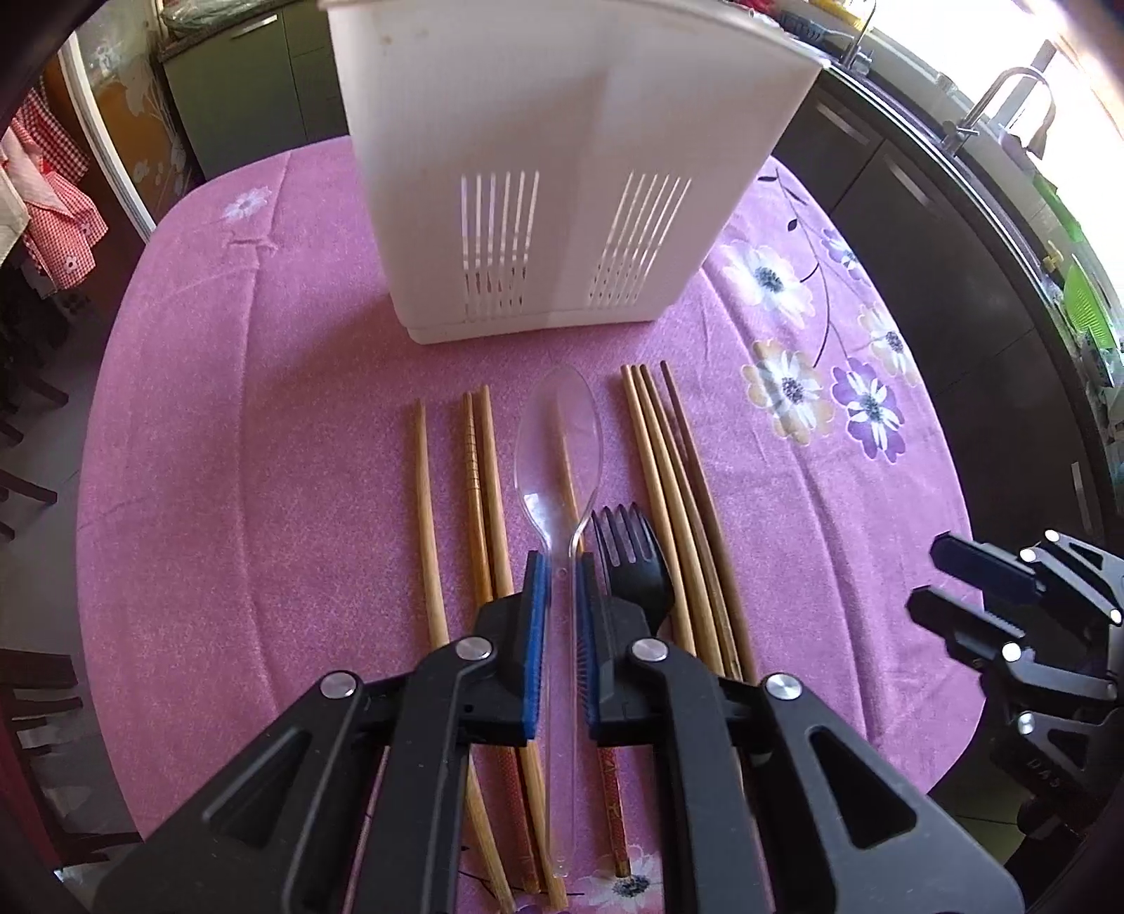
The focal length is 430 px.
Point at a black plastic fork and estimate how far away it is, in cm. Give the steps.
Location: (638, 576)
Endpoints: (606, 577), (665, 560)
Span in the image = sqrt((665 - 606)^2 + (577 - 560)^2) = 61 px
True span: about 2.4 cm
Depth = focal length * true span / span in the image = 430 * 2.4 / 61 = 16.9 cm
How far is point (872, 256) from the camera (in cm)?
57.4
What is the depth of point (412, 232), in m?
0.120
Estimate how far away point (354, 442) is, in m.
0.171
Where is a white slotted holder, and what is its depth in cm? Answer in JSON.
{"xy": [556, 159], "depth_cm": 10.4}
